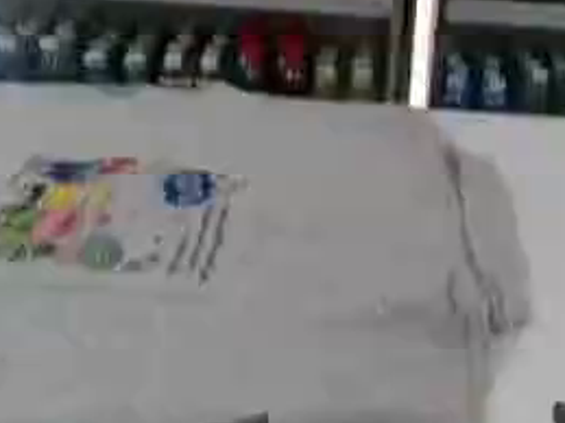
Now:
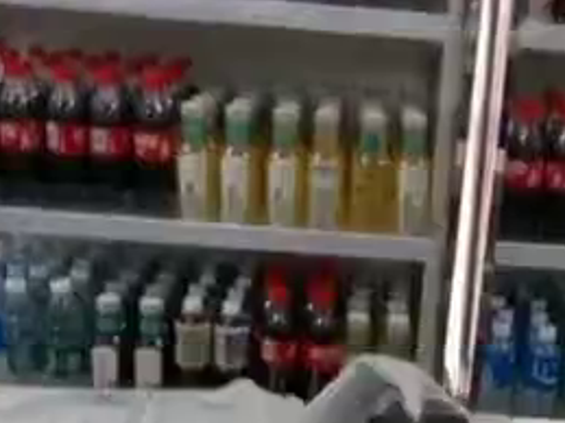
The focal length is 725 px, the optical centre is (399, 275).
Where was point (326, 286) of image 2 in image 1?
[296, 45]
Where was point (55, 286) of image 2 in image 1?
[44, 44]
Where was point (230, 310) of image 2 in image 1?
[208, 65]
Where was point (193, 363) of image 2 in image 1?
hidden
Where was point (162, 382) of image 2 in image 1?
hidden
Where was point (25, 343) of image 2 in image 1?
hidden
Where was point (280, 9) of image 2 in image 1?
out of view
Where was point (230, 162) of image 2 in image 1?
out of view
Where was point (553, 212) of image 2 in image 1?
out of view
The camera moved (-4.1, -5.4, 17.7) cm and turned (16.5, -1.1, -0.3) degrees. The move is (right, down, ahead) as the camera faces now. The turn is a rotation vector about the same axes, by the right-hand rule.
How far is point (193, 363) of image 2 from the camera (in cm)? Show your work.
Same point in image 1: hidden, so can't triangulate
Depth ~ 125.7 cm
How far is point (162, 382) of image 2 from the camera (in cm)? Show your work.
Same point in image 1: hidden, so can't triangulate
Depth ~ 126.9 cm
